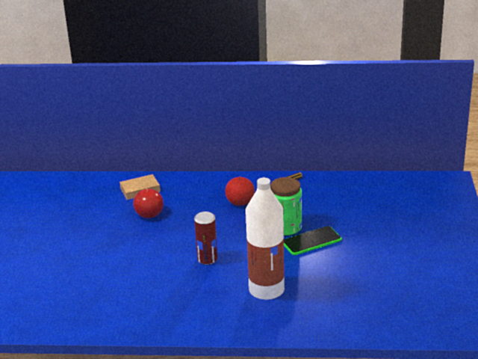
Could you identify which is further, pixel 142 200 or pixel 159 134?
pixel 159 134

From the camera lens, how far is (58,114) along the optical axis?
114.30 inches

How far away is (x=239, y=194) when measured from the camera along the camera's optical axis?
2.570m

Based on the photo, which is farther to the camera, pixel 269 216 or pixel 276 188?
pixel 276 188

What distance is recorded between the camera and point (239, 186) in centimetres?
257.3

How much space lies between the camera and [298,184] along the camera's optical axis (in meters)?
2.440

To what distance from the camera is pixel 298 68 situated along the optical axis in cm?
277.0

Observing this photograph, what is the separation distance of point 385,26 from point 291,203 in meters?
2.562

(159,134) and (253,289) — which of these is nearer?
(253,289)

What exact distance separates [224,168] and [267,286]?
2.632ft

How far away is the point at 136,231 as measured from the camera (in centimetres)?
252.7

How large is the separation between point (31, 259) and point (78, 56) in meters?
1.247

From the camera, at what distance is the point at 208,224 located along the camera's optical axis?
7.593 feet

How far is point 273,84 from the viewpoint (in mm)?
2802

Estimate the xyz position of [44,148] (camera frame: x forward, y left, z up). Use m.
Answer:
(2.972, 0.628, 0.100)

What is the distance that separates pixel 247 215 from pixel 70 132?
0.987m

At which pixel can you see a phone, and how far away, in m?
(311, 240), 2.443 m

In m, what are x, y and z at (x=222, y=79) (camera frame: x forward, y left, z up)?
(2.805, 0.051, 0.304)

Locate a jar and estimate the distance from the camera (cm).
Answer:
(289,202), 242.1 cm
